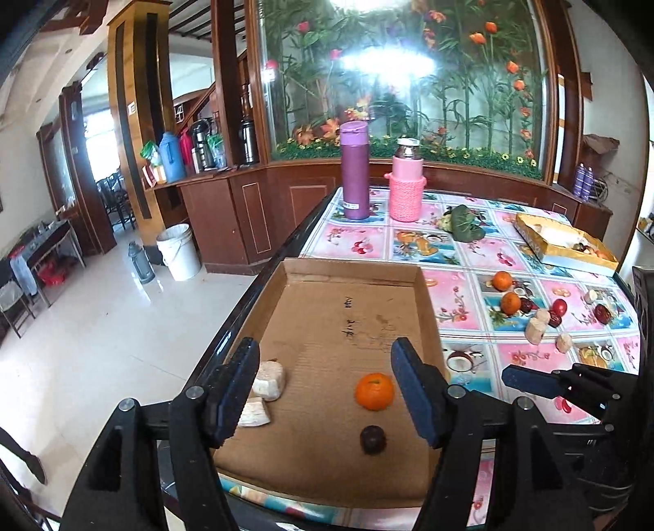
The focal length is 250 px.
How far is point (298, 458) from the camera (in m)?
0.18
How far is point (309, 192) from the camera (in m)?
1.46
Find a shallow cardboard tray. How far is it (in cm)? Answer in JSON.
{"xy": [339, 270], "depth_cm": 36.8}
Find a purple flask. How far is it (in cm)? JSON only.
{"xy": [354, 170], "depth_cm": 50.7}
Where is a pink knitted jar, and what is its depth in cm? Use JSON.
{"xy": [406, 186], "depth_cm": 49.3}
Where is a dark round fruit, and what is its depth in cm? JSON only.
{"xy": [372, 439], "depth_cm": 16.9}
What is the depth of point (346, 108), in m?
1.17
